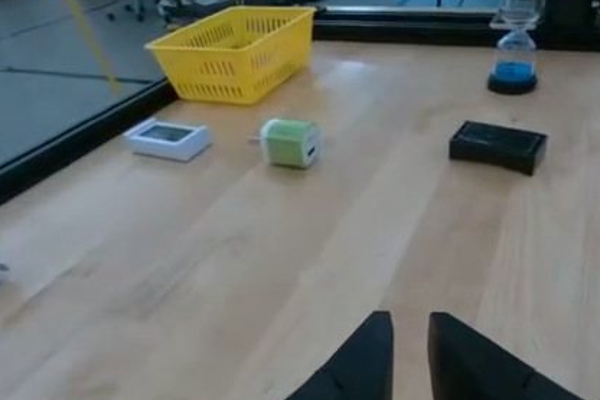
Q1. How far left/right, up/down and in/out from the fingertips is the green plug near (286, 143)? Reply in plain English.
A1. Travel 67 mm to the left, 10 mm up and 244 mm forward.

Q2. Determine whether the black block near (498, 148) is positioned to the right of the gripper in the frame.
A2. yes

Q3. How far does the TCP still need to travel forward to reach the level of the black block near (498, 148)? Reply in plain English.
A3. 228 mm from the fingertips.

